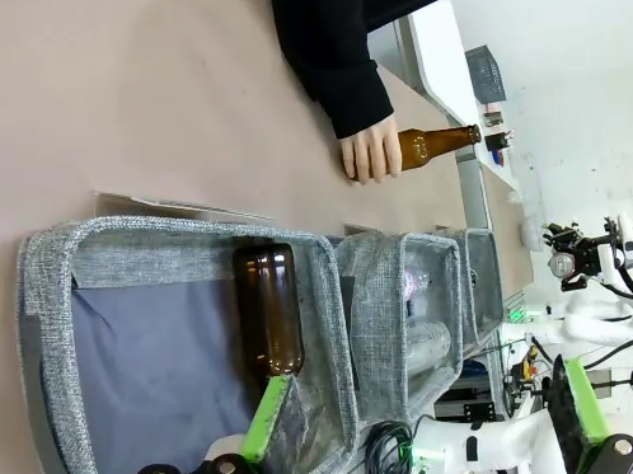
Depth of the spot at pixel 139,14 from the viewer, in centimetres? Looks like 37.6cm.
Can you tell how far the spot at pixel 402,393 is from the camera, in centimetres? Depth: 47.9cm.
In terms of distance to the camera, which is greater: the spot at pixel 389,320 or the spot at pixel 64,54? The spot at pixel 389,320 is further away.
